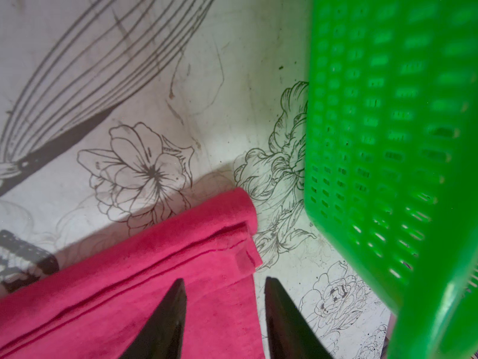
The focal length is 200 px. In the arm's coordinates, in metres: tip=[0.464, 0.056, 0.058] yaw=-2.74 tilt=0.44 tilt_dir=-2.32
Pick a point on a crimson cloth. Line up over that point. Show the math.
Crimson cloth: at (79, 314)
Going straight down, the gripper lands at: (211, 257)
Error right in the image ~ -0.068 m
Error up in the image ~ -0.016 m
Image right, in the arm's axes = (cos(yaw), sin(yaw)) = (cos(-2.74), sin(-2.74)) = (-0.920, -0.391)
Image up, in the arm's axes = (-sin(yaw), cos(yaw)) = (0.391, -0.920)
Move = error right * image right + error up * image up = -0.068 * (-0.920, -0.391) + (-0.016) * (0.391, -0.920) = (0.056, 0.041) m
Goal = tip + move = (0.464, 0.056) + (0.056, 0.041) = (0.520, 0.097) m
Length of the move = sqrt(0.056**2 + 0.041**2) = 0.069 m
Lined up to begin with (within 0.02 m)? 0.069 >= 0.02, so no
